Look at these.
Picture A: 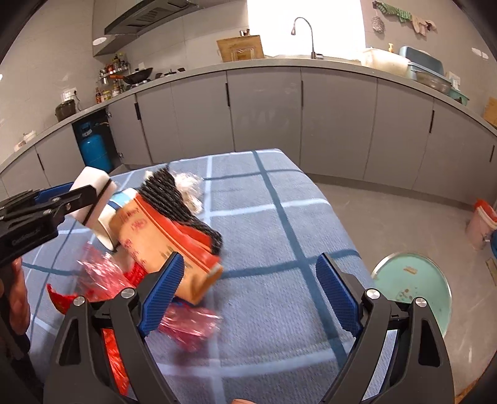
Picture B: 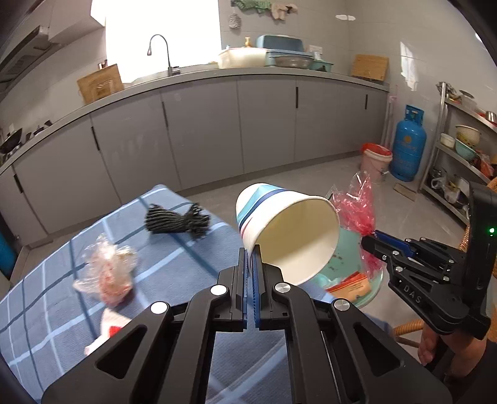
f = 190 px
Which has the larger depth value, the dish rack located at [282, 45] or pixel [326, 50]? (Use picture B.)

It's pixel [326, 50].

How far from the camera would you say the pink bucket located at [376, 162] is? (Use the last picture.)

1.133 meters.

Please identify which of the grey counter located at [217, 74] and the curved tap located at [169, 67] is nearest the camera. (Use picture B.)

The grey counter is closer.

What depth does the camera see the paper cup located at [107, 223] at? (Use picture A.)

It's about 0.194 meters away.

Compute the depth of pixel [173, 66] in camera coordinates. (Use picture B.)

I'd estimate 1.126 meters.

